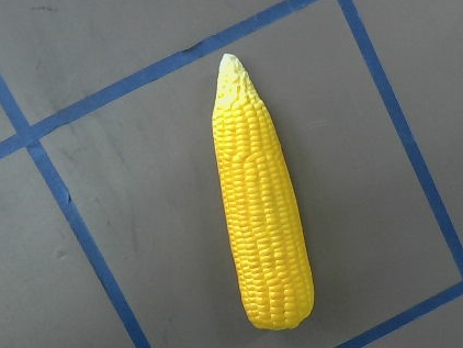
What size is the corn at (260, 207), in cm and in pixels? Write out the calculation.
Actual size ≈ 18.1 cm
Endpoints: (229, 54), (285, 328)
Apparent size = √((285 − 229)² + (328 − 54)²) = 280 px
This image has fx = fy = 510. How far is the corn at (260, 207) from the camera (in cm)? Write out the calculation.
Depth = focal length × actual size / apparent size = 510 × 18.1 / 280 = 33.0 cm
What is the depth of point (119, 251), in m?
0.360
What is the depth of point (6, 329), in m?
0.360
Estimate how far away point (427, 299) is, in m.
0.380
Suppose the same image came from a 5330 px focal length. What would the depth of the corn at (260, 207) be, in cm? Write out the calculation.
Depth = focal length × actual size / apparent size = 5330 × 18.1 / 280 = 344.5 cm
